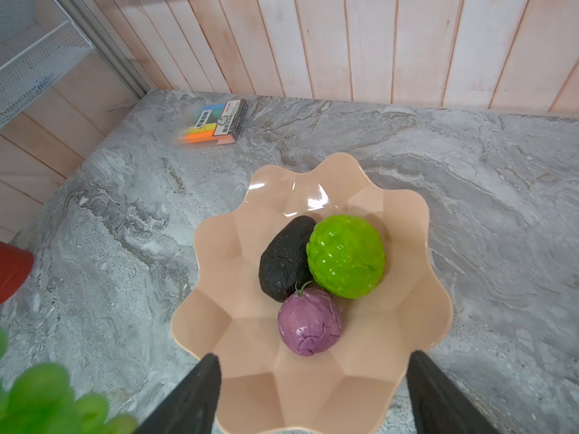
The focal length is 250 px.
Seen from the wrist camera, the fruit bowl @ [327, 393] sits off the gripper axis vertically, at 12.0 cm down.
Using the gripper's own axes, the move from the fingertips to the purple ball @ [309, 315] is 0.5 cm left, 7.6 cm down and 10.0 cm forward.
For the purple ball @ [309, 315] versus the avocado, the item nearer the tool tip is the purple ball.
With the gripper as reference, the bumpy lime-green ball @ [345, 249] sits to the right.
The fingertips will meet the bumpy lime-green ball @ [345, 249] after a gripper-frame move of 2.5 cm right, 2.9 cm down and 12.4 cm forward.
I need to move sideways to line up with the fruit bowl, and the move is 0.9 cm right.
